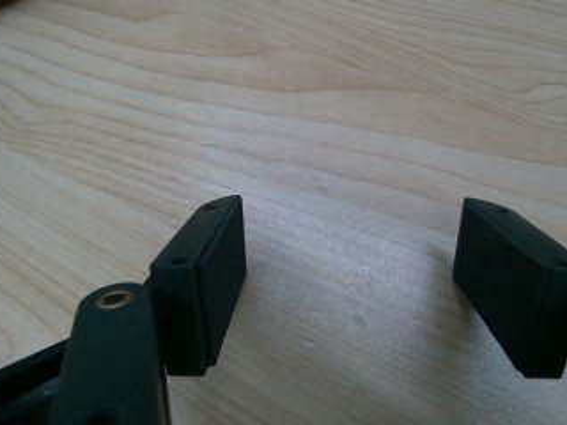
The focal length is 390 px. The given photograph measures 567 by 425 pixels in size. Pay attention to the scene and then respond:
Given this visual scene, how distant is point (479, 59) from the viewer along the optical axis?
0.468 ft

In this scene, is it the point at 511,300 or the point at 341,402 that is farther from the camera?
the point at 341,402

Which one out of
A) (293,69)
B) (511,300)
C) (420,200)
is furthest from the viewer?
(293,69)

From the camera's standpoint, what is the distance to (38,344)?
0.338 ft

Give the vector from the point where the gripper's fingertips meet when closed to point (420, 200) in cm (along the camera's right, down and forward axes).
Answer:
(2.2, -1.0, 0.3)

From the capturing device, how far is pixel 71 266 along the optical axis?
4.45 inches

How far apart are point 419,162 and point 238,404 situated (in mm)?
87

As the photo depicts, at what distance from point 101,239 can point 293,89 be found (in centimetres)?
8.1

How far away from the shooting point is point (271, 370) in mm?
95

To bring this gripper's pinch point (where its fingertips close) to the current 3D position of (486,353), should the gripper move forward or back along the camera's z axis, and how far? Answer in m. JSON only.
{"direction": "back", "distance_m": 0.019}

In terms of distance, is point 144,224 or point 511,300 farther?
point 144,224

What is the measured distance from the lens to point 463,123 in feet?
0.42

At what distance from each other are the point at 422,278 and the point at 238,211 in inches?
2.09

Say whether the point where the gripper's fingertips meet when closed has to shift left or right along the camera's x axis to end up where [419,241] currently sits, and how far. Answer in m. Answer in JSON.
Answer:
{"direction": "right", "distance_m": 0.019}

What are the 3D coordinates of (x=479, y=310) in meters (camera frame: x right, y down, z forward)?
(0.044, 0.022, 0.083)

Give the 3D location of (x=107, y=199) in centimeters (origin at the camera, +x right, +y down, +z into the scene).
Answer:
(-5.4, -0.4, 12.3)

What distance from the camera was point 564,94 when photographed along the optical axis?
0.428ft

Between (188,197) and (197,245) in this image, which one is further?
(188,197)

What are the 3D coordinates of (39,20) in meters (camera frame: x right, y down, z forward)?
(-0.100, -0.080, 0.168)

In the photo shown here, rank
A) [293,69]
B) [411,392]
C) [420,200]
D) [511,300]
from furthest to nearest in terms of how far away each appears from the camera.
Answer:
[293,69], [420,200], [411,392], [511,300]

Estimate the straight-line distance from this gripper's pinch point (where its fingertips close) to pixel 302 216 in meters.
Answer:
0.01

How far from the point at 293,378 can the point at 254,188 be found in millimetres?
56

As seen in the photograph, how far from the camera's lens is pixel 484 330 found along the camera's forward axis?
9.4 centimetres

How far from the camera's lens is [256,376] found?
0.310 feet

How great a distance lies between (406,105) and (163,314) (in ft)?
0.35

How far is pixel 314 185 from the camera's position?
0.12 metres
